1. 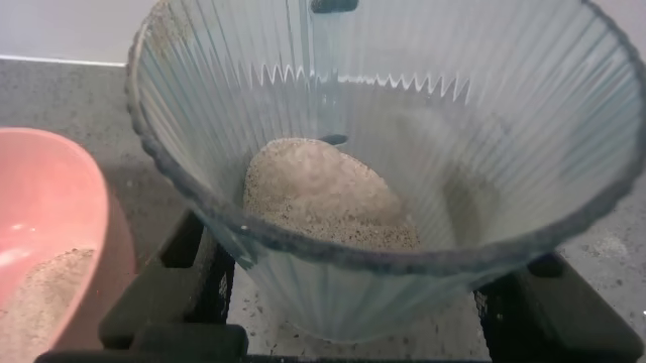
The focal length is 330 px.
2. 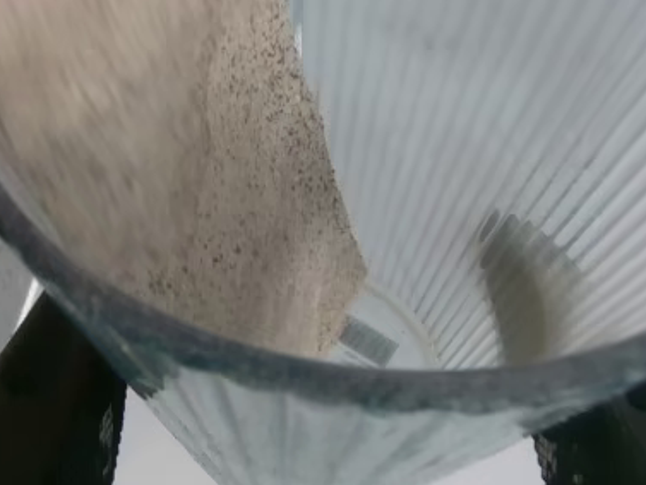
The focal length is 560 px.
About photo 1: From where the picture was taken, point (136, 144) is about 9.7 inches away.
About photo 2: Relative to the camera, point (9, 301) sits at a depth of 12.3 inches.
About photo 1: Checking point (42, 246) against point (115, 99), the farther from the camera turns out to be point (115, 99).
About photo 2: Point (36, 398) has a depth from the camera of 2.9 inches.
